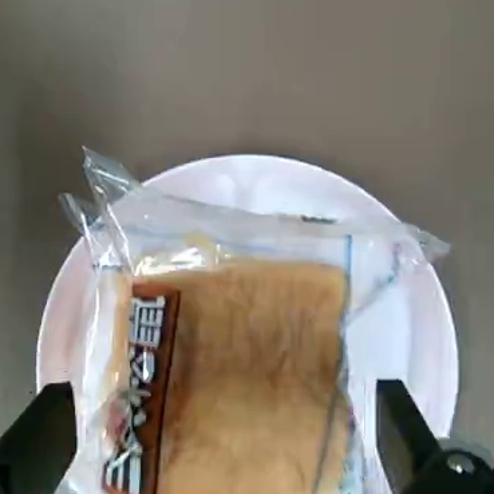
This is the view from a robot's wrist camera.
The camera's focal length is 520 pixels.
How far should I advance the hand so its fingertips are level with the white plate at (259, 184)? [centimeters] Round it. Estimated 9 cm.
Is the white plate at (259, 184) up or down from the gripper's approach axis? The gripper should go up.
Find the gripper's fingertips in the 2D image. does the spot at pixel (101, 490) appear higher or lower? In the 2D image, the spot at pixel (101, 490) appears lower than the gripper's fingertips.
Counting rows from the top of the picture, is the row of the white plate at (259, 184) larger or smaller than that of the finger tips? The row number is smaller for the white plate at (259, 184).
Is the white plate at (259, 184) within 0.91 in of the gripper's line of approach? no
